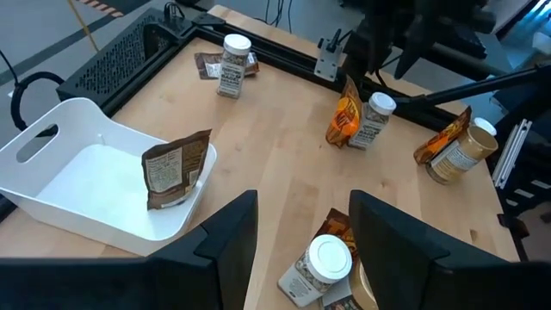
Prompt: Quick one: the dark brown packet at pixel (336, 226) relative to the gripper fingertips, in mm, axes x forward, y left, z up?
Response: (184, -51, -54)

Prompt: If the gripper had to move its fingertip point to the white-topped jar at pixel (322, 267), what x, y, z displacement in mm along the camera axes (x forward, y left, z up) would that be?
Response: (150, -32, -83)

